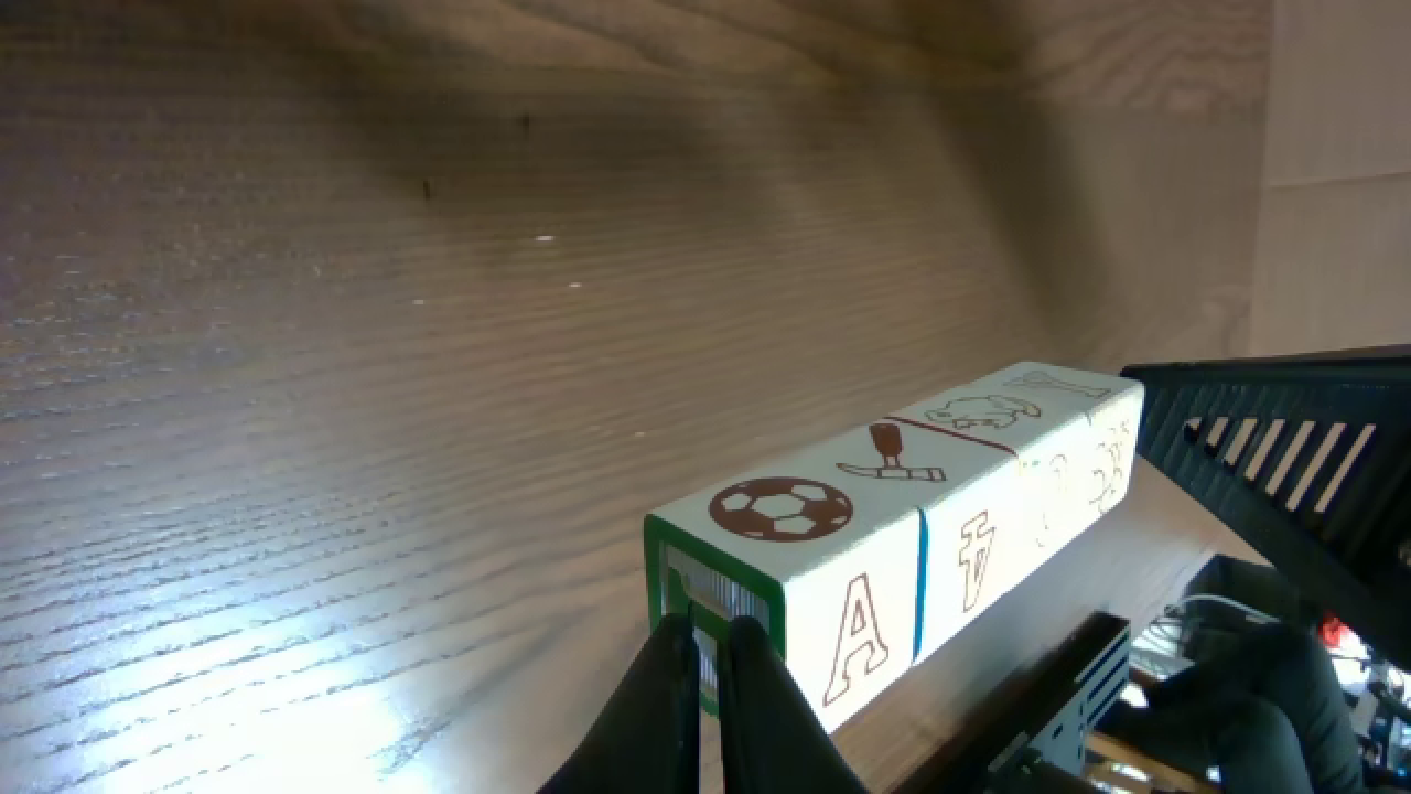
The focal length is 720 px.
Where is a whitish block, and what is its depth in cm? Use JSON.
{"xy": [860, 543], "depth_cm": 9.7}
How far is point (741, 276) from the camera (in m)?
0.28
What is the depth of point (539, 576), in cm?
23.8
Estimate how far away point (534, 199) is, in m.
0.22
